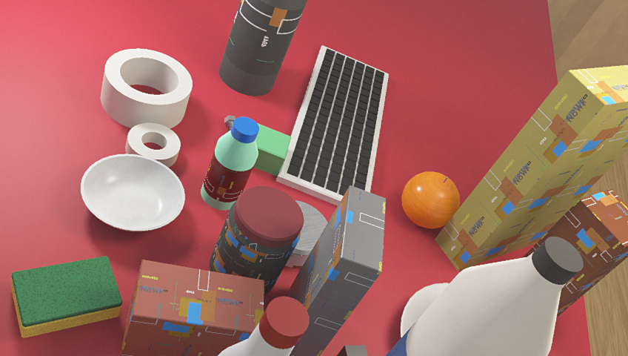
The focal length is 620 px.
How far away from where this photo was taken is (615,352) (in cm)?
208.9

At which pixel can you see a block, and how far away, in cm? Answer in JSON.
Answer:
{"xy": [271, 150], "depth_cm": 81.2}

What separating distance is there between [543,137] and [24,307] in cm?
56.6

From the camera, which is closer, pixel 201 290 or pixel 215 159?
pixel 201 290

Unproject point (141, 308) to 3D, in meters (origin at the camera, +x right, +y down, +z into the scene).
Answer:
(-0.153, 0.116, 0.546)

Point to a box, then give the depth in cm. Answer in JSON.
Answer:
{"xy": [340, 268], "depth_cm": 53.8}

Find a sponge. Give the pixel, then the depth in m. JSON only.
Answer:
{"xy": [64, 295], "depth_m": 0.582}

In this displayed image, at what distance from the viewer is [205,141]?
833 mm

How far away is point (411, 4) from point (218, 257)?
903 millimetres

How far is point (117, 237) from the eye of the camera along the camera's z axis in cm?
67.9

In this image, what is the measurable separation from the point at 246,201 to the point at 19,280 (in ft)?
0.741

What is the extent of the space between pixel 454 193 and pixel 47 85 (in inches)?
21.88

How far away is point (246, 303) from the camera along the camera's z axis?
0.589 metres

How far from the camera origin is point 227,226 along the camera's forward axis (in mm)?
633

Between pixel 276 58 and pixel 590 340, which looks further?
pixel 590 340

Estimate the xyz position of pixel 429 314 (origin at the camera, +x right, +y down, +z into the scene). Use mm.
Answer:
(94, 110, 500)

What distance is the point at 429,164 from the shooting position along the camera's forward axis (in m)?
0.980

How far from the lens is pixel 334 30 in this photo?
3.814ft

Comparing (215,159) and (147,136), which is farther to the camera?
(147,136)

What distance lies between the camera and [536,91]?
1291mm
